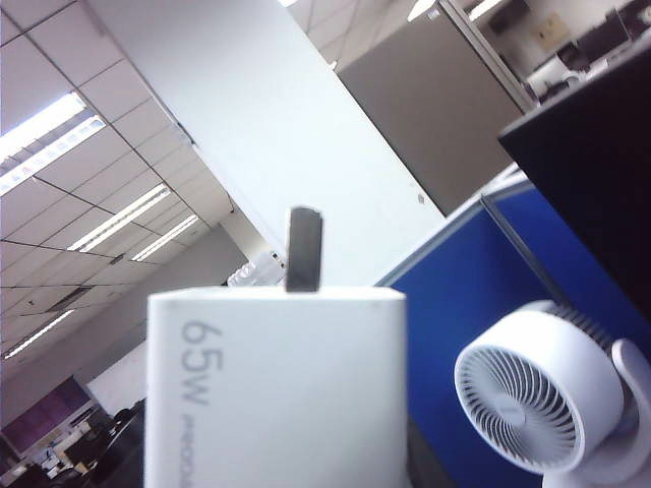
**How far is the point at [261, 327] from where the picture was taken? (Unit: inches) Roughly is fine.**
Depth: 3 in.

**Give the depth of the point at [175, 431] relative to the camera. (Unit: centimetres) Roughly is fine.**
Depth: 7 cm.

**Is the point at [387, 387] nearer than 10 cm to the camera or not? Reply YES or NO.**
YES.

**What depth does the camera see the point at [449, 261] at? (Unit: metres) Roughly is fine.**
Depth: 0.57 m.

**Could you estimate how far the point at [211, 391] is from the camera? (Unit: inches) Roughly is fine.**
About 3 in.

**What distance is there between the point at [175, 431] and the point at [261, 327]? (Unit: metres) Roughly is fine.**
Around 0.02 m.

